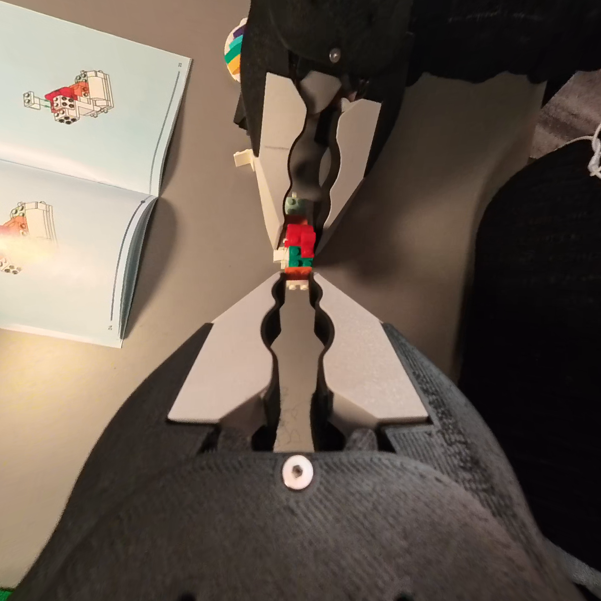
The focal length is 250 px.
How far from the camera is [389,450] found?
61mm

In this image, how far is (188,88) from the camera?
21.6cm

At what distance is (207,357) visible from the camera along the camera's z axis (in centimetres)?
8.0

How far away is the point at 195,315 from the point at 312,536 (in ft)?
0.621

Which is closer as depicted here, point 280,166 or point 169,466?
point 169,466

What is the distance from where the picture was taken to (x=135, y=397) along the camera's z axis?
69 millimetres

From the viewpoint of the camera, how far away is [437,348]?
0.770ft

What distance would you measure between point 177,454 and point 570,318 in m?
0.234

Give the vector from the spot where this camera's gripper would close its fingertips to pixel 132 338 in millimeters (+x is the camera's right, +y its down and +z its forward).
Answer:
(-134, 45, 48)

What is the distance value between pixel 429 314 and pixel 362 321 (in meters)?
0.170

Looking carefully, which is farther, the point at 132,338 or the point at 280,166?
the point at 132,338

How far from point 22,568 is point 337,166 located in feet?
1.187

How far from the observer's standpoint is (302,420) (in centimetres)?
21.4

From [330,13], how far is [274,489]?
0.657 ft

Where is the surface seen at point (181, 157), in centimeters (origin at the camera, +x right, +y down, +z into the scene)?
(-10.1, -12.1, 21.3)

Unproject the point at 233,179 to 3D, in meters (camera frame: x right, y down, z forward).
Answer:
(-0.058, -0.105, 0.218)

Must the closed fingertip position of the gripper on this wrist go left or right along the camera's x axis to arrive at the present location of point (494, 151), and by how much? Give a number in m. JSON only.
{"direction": "right", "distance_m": 0.195}

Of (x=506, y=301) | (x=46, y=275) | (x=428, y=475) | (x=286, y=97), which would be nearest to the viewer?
(x=428, y=475)

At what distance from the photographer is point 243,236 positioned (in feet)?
0.710

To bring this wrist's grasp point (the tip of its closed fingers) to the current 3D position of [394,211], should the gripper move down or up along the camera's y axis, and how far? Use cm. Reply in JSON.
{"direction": "up", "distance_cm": 6.9}

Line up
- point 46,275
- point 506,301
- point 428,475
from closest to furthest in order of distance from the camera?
point 428,475, point 46,275, point 506,301

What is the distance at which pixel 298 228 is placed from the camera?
0.549 ft

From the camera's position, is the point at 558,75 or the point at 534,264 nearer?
the point at 534,264

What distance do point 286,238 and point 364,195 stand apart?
0.098 metres

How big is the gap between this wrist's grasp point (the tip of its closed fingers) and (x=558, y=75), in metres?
0.350

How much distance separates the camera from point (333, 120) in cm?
16.3

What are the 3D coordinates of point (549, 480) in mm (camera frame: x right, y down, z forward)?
(164, 118, 166)
